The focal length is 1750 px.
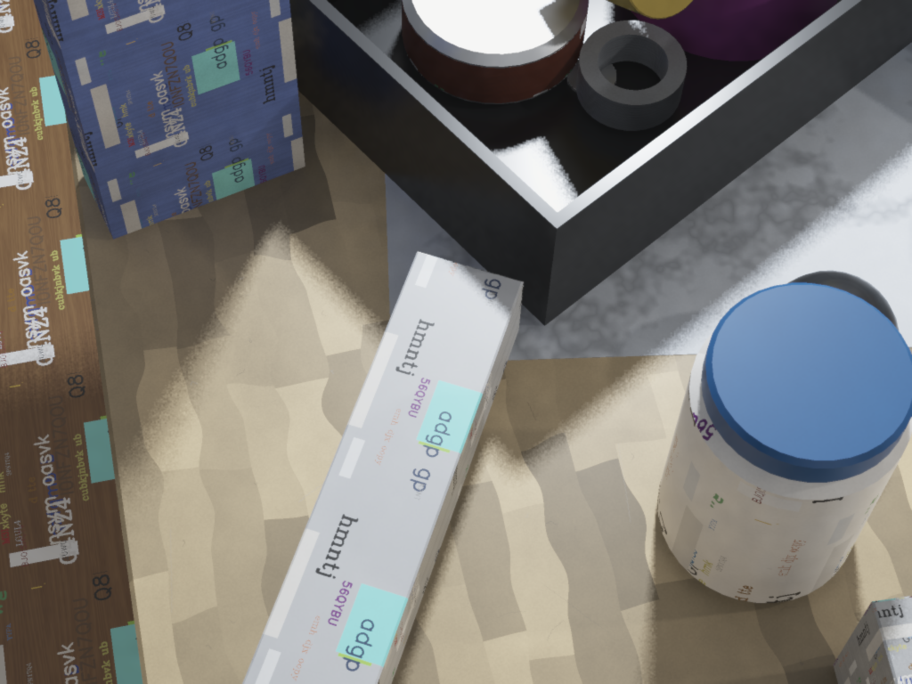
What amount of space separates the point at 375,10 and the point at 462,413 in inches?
9.47

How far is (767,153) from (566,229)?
0.149 meters

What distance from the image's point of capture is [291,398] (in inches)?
28.64

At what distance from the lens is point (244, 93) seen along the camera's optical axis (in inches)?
28.46

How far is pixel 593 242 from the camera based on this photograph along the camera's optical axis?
2.361 ft

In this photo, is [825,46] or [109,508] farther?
[109,508]

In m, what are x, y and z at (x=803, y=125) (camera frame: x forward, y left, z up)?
(0.802, -0.159, 0.099)

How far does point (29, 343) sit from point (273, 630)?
86.1 centimetres

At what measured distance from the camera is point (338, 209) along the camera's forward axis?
2.542 ft

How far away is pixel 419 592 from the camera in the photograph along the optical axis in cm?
66.8

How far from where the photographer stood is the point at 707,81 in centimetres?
81.1

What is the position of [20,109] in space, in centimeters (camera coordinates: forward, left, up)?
(155.9, 38.9, 20.8)

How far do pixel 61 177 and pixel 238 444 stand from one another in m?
0.866

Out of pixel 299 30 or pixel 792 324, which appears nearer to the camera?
pixel 792 324

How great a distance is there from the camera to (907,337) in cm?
74.7

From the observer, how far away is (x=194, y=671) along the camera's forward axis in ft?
2.191

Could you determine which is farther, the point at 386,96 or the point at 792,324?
the point at 386,96
